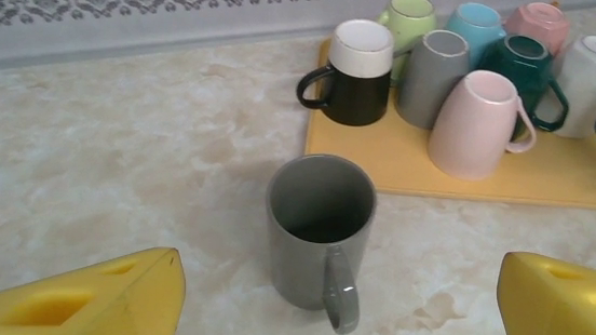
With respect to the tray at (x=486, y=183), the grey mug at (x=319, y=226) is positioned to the left in the frame.
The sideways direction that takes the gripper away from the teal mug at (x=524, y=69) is left.
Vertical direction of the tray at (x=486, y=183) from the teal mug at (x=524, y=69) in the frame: down
